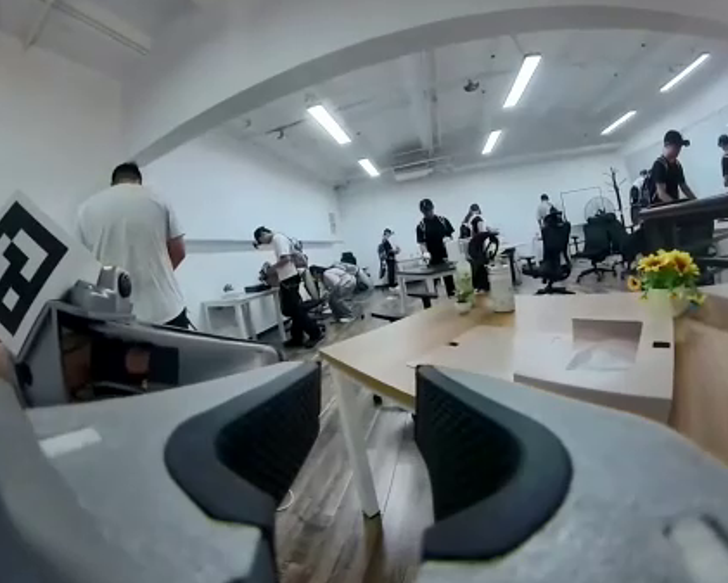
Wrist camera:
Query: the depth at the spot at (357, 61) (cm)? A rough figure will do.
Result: 116
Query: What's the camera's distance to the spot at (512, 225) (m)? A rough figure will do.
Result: 5.38
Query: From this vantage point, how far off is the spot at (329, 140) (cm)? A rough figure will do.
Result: 438
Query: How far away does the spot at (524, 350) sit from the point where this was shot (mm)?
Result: 579
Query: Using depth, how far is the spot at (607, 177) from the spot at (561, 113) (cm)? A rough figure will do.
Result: 201
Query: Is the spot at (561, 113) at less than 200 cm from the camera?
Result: no
